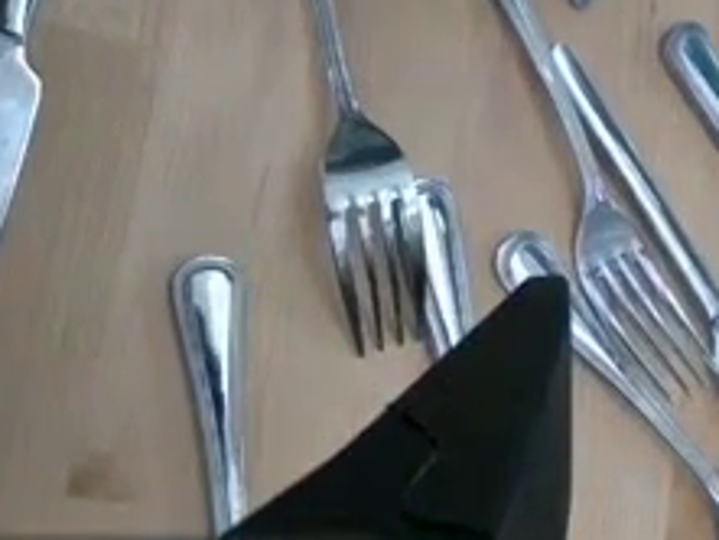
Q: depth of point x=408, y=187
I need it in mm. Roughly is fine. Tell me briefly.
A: Around 321 mm.
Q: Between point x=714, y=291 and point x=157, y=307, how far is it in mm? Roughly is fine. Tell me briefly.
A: That's roughly 186 mm.
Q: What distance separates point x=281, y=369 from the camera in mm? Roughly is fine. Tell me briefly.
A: Roughly 330 mm from the viewpoint.
